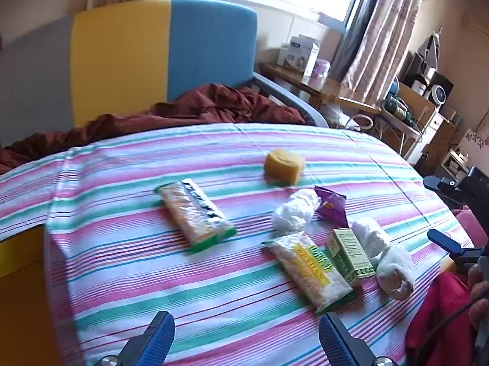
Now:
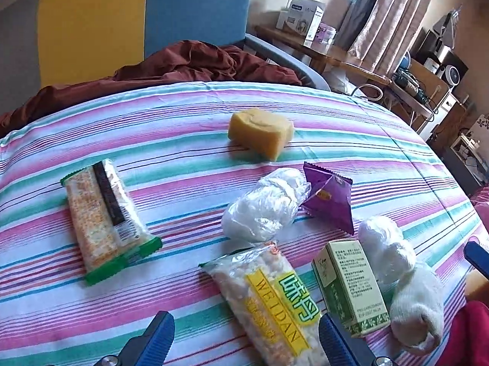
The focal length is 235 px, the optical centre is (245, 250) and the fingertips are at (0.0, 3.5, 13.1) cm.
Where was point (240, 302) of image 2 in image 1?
[289, 260]
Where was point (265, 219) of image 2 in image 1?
[298, 217]
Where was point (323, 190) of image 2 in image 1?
[328, 202]
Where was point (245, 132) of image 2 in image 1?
[276, 166]
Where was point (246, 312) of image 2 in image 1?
[293, 265]
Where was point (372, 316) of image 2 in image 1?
[363, 268]
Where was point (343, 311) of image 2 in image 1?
[346, 267]
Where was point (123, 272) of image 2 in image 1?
[213, 247]
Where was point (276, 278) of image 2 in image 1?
[307, 247]
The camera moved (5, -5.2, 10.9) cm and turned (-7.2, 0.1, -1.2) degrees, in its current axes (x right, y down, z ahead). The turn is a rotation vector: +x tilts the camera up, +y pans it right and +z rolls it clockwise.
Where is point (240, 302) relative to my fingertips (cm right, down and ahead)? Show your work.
Match in image 1: (289, 260)
Lens distortion: small
With the camera's turn undone = (289, 260) rotated by (7.2, -0.1, 1.2) degrees = (289, 231)
Shift in y = 231 - 302 = -71 px
Pixels from centre = 231 - 250 = -19 px
Depth = (focal length · move down - pixels from centre · move ahead) / shift = (235 · (-5.2) - (-19) · 10.9) / (-71) = (-1222 - (-207.1)) / (-71) = -1014.9 / (-71) = 14.3 cm
Right of the camera = (x - centre x) · depth / focal length = (240 - 245) · 14.3 / 235 = -0.3 cm
Down from the camera = (y - centre y) · depth / focal length = (302 - 250) · 14.3 / 235 = 3.2 cm
Offset = (right, down, depth) - fingertips = (-0.3, 3.2, 14.3) - (0.0, 3.5, 13.1) = (-0.3, -0.3, 1.2) cm
Between the fingers? maybe
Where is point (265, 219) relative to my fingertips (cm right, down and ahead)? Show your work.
Match in image 1: (298, 217)
Lens distortion: too large to triangulate
Depth by eye ≈ 16.1 cm
Right of the camera = (x - centre x) · depth / focal length = (265 - 245) · 16.1 / 235 = 1.4 cm
Down from the camera = (y - centre y) · depth / focal length = (219 - 250) · 16.1 / 235 = -2.1 cm
Offset = (right, down, depth) - fingertips = (1.4, -2.1, 16.1) - (0.0, 3.5, 13.1) = (1.4, -5.6, 3.0) cm
Between the fingers? no
